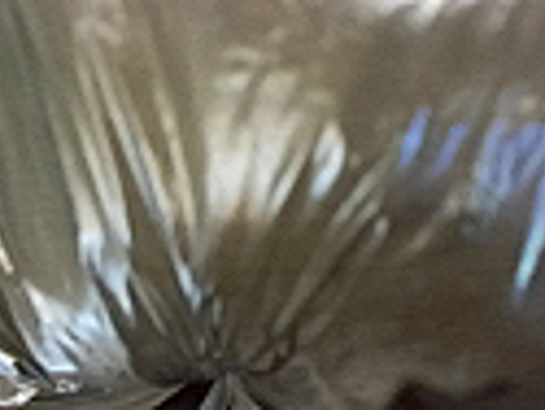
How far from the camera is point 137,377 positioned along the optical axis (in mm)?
139

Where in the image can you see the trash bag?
(268, 220)

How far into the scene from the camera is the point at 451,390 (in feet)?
0.51

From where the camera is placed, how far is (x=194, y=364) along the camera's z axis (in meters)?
0.14

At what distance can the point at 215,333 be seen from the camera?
13.3 centimetres

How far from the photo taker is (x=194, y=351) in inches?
5.31
